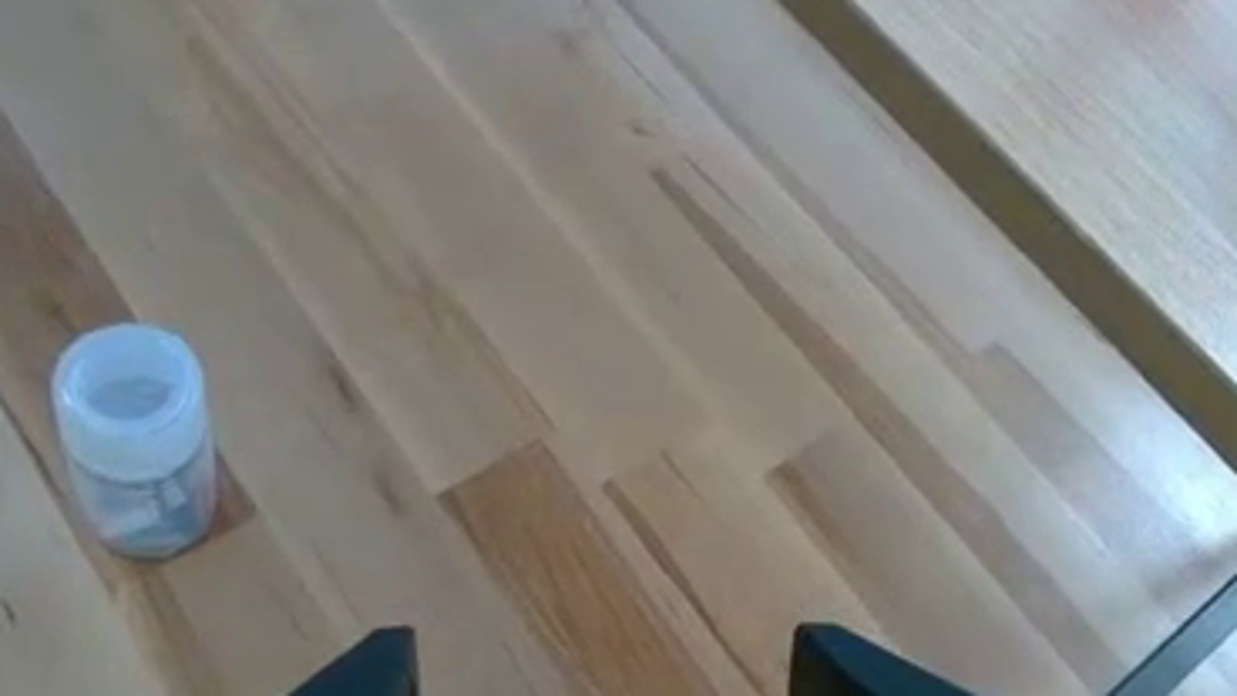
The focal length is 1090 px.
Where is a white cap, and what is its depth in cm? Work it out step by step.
Location: (129, 395)
Edge pixels: (131, 324), (131, 479)
Apparent size = 479 − 324 = 155 px
True size ≈ 3.4 cm
Depth = focal length × true size / apparent size = 1090 × 3.4 / 155 = 23.9 cm
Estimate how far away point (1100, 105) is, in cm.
20.9
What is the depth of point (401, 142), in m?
0.361
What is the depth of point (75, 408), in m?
0.228
